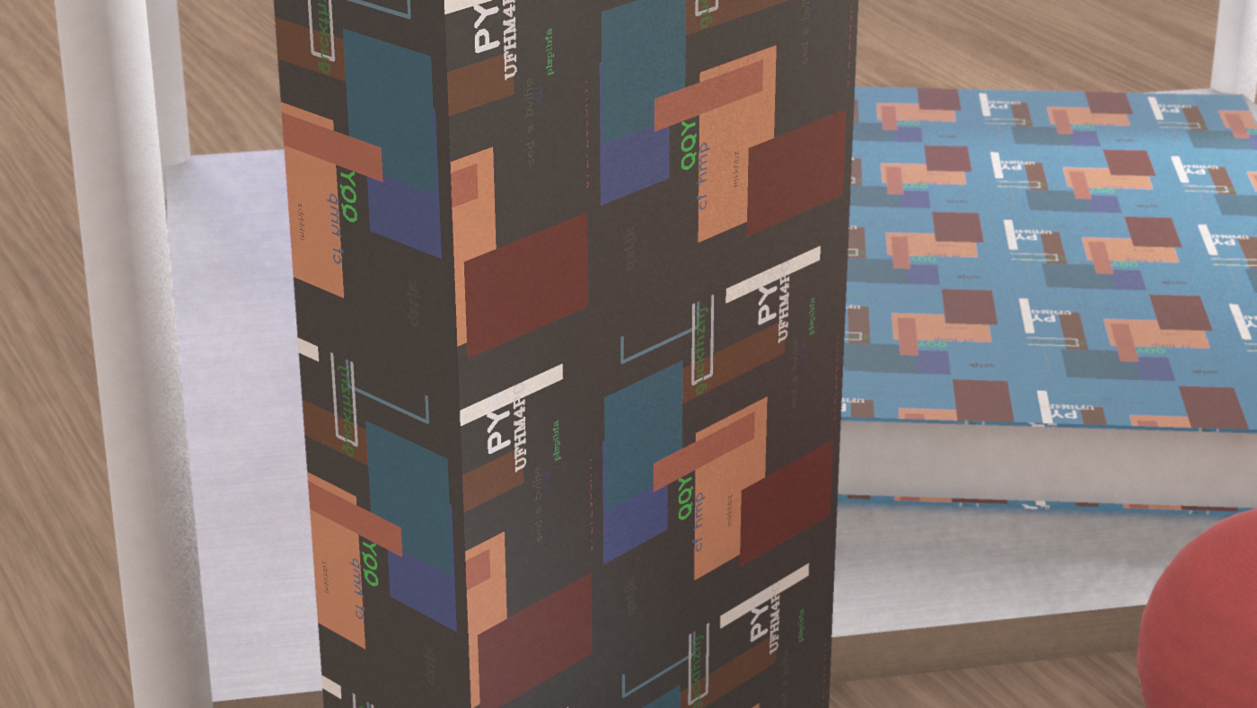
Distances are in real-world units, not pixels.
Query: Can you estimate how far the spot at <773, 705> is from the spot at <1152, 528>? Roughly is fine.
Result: The spot at <1152, 528> and the spot at <773, 705> are 13 cm apart.
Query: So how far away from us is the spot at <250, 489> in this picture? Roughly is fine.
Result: In this image, the depth of the spot at <250, 489> is roughly 53 cm.
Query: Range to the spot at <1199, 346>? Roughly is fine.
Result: In this image, the depth of the spot at <1199, 346> is roughly 55 cm.
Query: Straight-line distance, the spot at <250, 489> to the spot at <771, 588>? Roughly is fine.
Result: The Euclidean distance from the spot at <250, 489> to the spot at <771, 588> measures 17 cm.
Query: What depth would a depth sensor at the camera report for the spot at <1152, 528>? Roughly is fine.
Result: Measured from the camera, the spot at <1152, 528> is 52 cm away.
